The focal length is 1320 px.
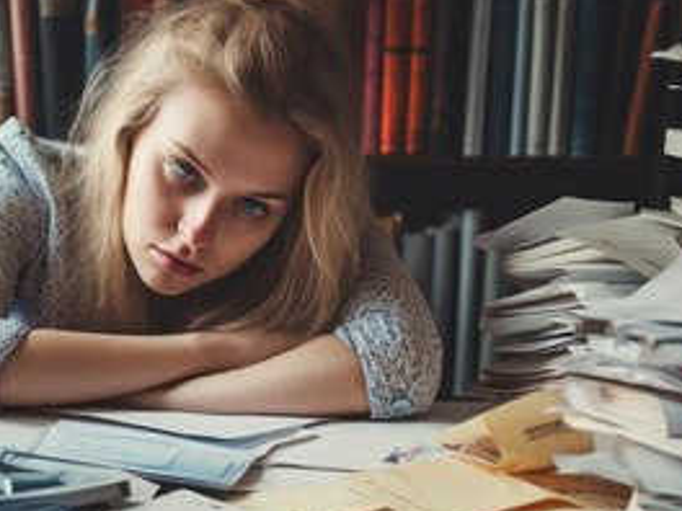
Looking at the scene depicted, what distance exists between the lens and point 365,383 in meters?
1.32

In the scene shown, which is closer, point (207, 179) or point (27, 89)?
point (207, 179)

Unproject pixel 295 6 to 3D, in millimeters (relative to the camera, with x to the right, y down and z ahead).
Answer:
(-50, -275, 1463)

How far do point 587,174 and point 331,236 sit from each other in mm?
1328

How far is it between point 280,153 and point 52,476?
53cm

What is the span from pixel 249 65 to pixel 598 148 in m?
1.18

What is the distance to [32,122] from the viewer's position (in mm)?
2268

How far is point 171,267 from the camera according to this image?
4.56ft

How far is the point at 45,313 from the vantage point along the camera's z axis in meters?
1.53

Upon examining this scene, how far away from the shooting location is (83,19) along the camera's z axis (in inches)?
88.6

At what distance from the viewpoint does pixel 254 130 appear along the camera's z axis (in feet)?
4.50

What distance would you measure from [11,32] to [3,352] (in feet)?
3.72

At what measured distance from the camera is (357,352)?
134 centimetres

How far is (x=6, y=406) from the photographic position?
49.0 inches

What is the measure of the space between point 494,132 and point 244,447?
1.36 meters

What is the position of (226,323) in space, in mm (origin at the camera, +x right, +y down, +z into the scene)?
(-127, 76, 1462)

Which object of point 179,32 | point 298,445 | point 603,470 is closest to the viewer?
point 603,470

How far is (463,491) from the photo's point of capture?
3.36 ft

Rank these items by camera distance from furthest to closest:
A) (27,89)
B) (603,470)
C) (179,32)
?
(27,89), (179,32), (603,470)

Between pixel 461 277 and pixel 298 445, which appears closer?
pixel 298 445

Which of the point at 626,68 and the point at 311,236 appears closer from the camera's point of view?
the point at 311,236

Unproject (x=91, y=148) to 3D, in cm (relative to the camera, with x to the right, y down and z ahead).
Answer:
(-29, -13, 152)

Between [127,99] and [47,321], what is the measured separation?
11.1 inches
